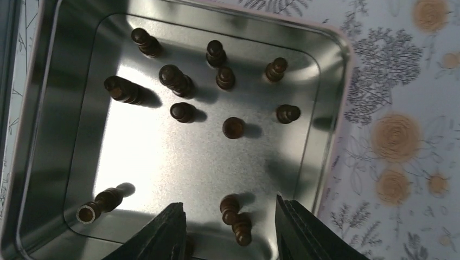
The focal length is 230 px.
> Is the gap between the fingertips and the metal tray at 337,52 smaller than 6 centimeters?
no
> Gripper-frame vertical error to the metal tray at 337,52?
up by 5.4 centimeters
